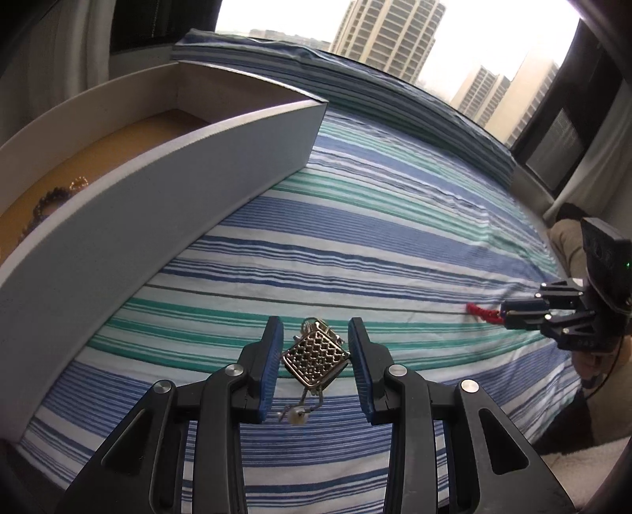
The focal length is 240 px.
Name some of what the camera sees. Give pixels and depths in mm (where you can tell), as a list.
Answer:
- small pearl drop [296,417]
- dark bead bracelet [47,202]
- open grey box [158,206]: 132 mm
- silver lattice pendant [316,358]: 114 mm

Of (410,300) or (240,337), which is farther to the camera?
(410,300)

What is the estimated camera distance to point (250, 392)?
71mm

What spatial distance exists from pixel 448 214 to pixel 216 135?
378mm

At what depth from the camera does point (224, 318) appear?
0.167 m

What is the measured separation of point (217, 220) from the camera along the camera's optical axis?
21.1 cm

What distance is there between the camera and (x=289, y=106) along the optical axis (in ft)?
0.649

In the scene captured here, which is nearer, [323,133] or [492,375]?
[492,375]

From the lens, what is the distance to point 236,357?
0.154 meters

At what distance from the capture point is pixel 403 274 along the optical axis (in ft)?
0.815

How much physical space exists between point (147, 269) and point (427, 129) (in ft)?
2.409

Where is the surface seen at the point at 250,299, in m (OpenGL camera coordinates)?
(-0.050, -0.029, -0.183)

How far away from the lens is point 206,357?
14.7 cm

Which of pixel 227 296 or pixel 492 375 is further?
pixel 492 375

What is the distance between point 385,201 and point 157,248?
283mm

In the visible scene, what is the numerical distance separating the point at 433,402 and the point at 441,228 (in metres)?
0.326

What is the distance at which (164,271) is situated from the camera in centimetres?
17.2

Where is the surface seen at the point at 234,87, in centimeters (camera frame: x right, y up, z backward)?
(-11.1, 24.2, -26.4)
